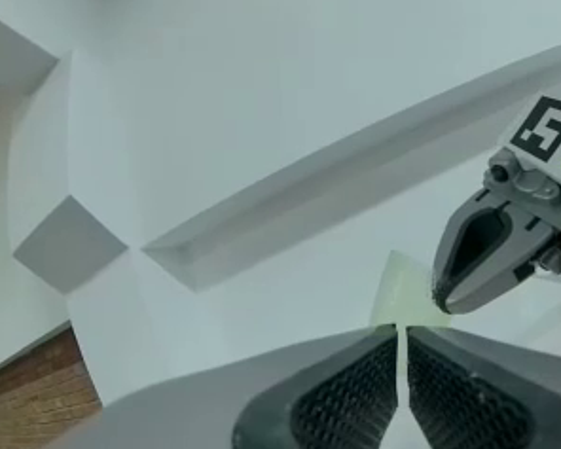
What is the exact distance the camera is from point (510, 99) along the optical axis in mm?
539

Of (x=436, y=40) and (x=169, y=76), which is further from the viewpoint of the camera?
(x=169, y=76)

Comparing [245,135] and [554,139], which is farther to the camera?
[245,135]

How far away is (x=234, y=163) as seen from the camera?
2.306 ft

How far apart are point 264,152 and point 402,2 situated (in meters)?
0.488

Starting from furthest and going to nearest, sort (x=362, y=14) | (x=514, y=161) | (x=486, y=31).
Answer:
(x=362, y=14)
(x=486, y=31)
(x=514, y=161)

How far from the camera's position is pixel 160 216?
31.47 inches

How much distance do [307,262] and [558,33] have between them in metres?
0.894

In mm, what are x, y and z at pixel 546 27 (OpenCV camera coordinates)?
(581, -474, 369)

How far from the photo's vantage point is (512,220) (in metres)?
0.177

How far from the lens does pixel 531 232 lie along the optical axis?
0.528ft

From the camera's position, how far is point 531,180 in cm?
16.2

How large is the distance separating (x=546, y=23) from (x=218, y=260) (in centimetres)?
111.1

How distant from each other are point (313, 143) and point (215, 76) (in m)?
0.339

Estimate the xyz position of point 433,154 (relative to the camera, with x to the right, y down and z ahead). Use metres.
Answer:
(0.379, -0.179, 0.642)

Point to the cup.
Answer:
(402, 292)

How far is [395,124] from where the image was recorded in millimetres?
598

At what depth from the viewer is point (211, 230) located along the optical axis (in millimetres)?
922
